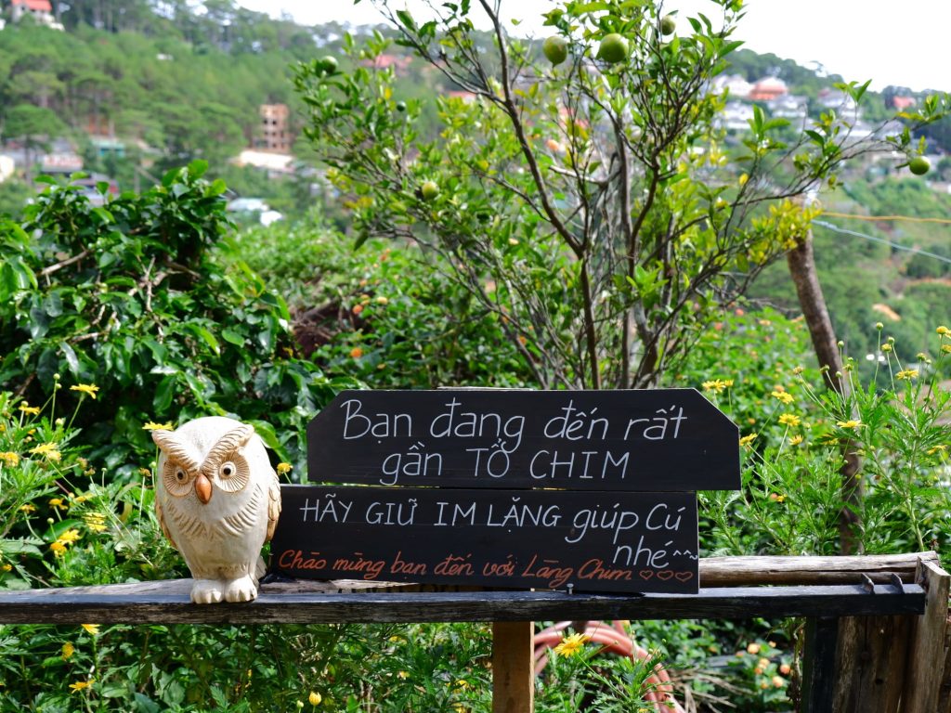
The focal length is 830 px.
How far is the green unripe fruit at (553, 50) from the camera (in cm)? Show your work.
Endpoints: (555, 35), (555, 66)
Physical size ≈ 7.7 cm
Apparent size = 66 − 35 = 31 px
Depth = focal length × physical size / apparent size = 830 × 7.7 / 31 = 206.2 cm
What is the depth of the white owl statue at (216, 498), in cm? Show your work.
Endpoints: (216, 416), (216, 603)
Physical size ≈ 31.6 cm
Apparent size = 603 − 416 = 187 px
Depth = focal length × physical size / apparent size = 830 × 31.6 / 187 = 140.3 cm
